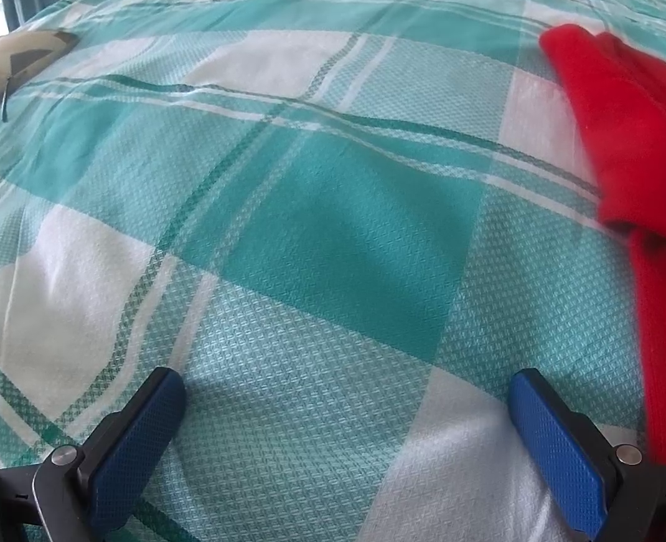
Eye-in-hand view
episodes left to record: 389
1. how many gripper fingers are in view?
There are two gripper fingers in view.
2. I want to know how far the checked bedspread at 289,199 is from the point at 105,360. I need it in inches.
3.0 inches
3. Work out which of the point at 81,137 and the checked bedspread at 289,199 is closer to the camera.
The checked bedspread at 289,199
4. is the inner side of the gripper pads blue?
Yes, the pads are blue.
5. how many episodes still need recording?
389 episodes
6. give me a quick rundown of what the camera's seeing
A gripper is over a teal and white checked cloth, with some red fabric on the right and a tan and dark patterned item at the top left.
